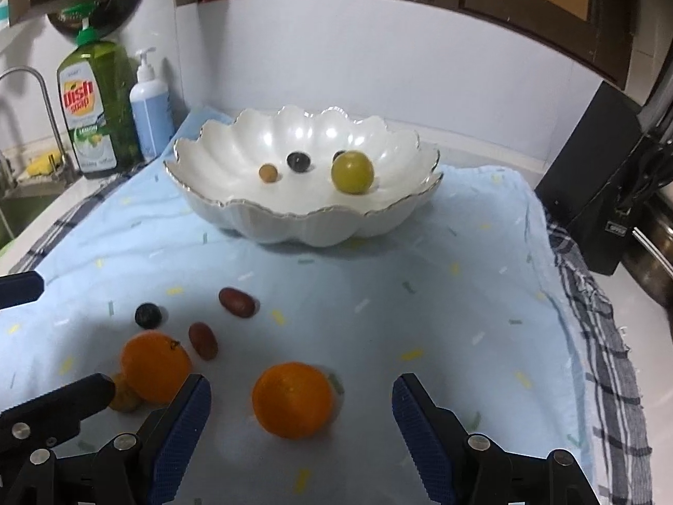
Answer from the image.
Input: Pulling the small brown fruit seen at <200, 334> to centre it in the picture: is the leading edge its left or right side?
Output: right
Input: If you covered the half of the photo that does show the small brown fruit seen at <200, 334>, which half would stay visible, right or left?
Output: right
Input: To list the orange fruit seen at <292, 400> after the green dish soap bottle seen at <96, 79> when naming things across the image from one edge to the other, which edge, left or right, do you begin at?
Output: left
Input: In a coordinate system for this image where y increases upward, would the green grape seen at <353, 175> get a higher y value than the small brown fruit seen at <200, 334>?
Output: yes
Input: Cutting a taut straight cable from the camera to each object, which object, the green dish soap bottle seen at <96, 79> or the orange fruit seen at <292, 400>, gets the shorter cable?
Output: the orange fruit
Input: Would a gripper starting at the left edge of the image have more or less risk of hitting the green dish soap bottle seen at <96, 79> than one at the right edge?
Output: more
